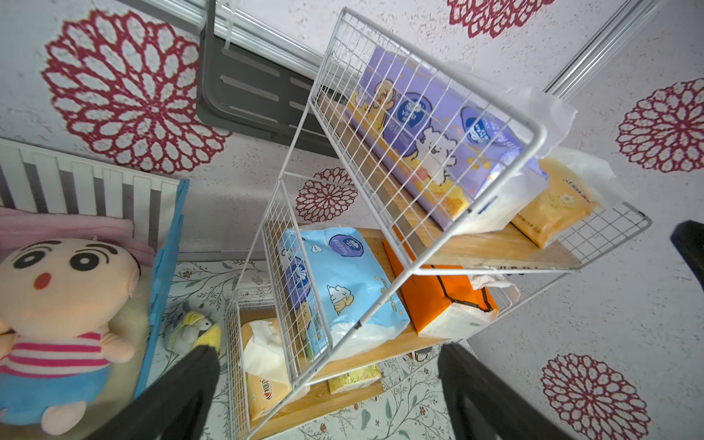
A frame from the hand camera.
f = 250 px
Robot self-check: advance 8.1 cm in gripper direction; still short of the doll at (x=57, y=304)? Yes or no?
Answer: Yes.
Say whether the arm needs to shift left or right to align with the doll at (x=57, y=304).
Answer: Left.
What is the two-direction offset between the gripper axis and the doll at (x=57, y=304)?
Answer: 26.9 cm to the left / 9.0 cm down.
